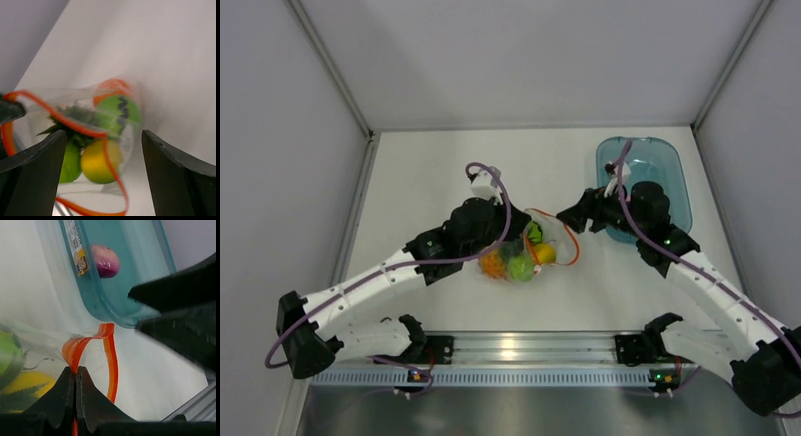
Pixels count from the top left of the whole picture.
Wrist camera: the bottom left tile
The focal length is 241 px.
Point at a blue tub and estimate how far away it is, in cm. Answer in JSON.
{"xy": [144, 262], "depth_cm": 61.8}
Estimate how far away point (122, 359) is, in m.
0.507
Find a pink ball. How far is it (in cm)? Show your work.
Pixel: (104, 260)
Edge pixels: (101, 246), (112, 277)
Apparent size = √((112 - 101)² + (277 - 246)²) = 33 px
Actual size ≈ 6.3 cm
Depth = focal length · actual size / apparent size = 241 · 6.3 / 33 = 46.0 cm
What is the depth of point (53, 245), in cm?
47.0
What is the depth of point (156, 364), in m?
0.562
